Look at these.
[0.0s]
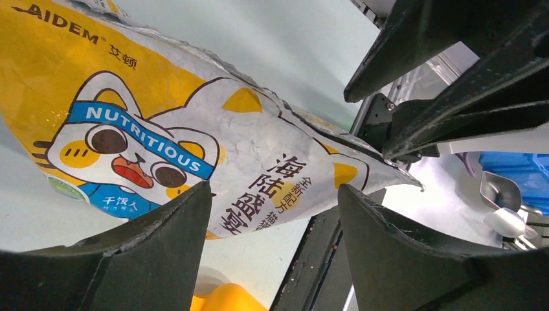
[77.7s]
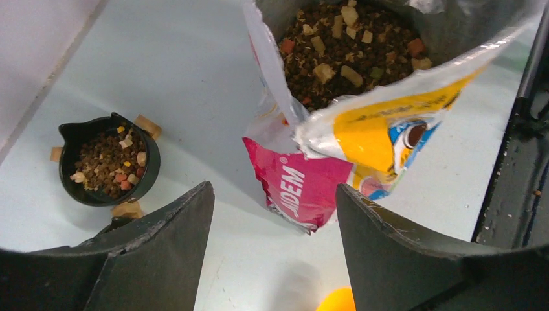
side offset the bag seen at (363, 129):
Right 63 millimetres.
